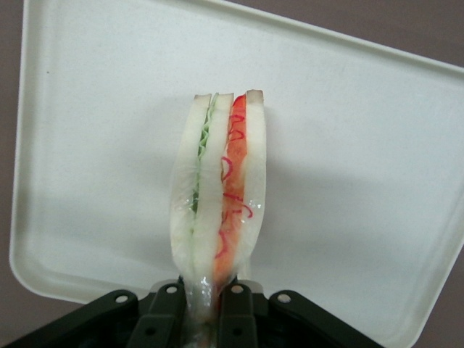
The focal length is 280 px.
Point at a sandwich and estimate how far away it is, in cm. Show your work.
Location: (217, 196)
Edge pixels: (170, 217), (263, 219)
Span in pixels = √((263 − 170)² + (219 − 217)²) = 93 px
Actual span ≈ 4.7 cm
Distance = focal length × actual span / span in pixels = 280 × 4.7 / 93 = 14.2 cm
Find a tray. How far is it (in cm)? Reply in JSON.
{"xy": [362, 145], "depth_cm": 23.2}
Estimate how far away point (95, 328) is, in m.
0.094
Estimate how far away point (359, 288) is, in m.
0.265
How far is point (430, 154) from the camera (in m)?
0.235
